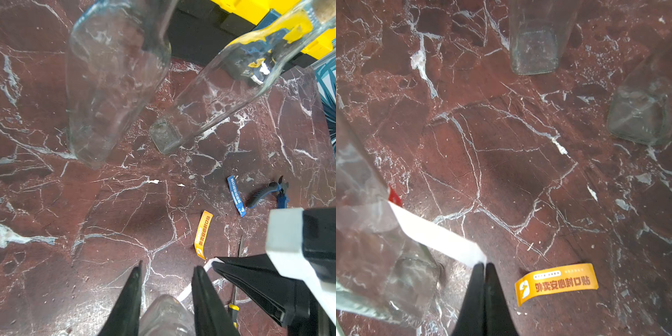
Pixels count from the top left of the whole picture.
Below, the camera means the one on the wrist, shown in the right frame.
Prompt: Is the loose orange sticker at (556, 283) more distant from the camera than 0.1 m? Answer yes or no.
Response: yes

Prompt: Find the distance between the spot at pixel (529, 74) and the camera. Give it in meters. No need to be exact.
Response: Roughly 0.22 m from the viewpoint.

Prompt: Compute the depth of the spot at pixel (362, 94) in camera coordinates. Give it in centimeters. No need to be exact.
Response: Approximately 23 cm.

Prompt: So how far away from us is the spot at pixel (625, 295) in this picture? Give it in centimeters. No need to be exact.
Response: Around 19 cm.

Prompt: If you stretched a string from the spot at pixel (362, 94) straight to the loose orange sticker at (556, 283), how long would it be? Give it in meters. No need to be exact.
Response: About 0.31 m.

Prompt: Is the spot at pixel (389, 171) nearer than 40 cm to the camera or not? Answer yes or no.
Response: yes

